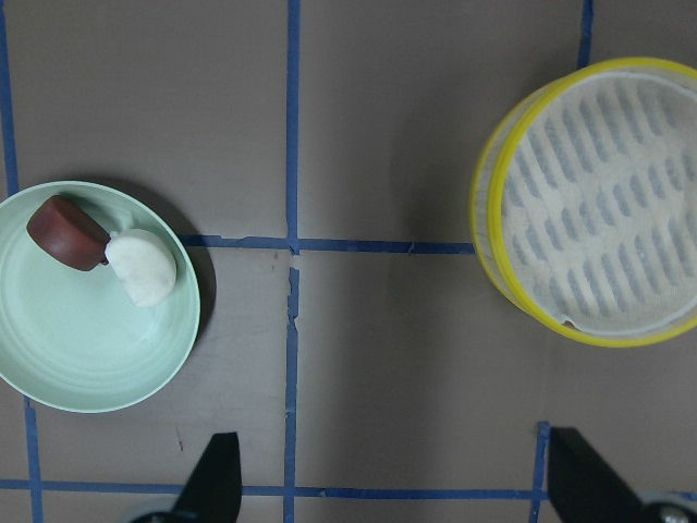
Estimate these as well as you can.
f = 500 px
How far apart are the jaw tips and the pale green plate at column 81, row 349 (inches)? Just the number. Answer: 15.6
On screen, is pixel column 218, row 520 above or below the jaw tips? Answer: below
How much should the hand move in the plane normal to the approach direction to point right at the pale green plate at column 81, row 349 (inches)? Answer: left 10.3 / down 2.1
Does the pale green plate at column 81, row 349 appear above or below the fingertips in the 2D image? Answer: above
